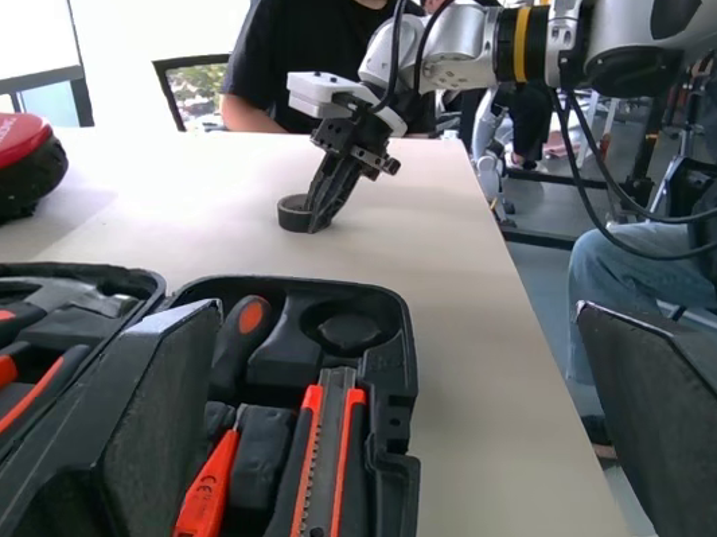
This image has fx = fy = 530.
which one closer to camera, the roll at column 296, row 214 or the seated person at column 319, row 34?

The roll.

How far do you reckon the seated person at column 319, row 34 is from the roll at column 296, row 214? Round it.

Around 62 cm.

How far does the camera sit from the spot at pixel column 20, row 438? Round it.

Around 20 cm.

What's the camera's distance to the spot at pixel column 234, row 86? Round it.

Around 100 cm.

